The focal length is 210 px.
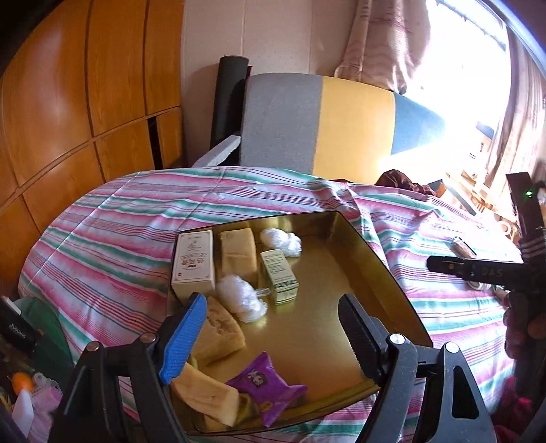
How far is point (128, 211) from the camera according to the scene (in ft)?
1.413

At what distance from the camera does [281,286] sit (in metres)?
0.258

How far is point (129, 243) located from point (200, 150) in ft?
3.822

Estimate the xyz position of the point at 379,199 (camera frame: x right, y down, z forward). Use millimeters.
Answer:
(274, -100, 477)

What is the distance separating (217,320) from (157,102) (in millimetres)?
1213

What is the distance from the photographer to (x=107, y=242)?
34.5 cm

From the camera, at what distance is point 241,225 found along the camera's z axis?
12.91 inches

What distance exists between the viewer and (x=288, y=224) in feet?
1.151

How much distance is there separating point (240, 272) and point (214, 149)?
2.296 ft

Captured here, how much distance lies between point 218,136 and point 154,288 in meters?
0.998

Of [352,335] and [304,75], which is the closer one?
[352,335]

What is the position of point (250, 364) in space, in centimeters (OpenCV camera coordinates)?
(-2.0, 12.6, 18.2)

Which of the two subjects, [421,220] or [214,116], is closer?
[421,220]

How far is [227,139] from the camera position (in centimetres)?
91.9

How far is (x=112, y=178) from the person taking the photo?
714mm

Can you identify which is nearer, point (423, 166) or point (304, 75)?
point (304, 75)

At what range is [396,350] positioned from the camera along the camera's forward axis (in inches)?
2.48

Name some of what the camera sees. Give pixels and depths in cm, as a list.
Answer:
- green box (278, 276): 27.0 cm
- purple packet (268, 382): 16.1 cm
- white box (193, 264): 25.3 cm
- gold tray (341, 239): 35.1 cm
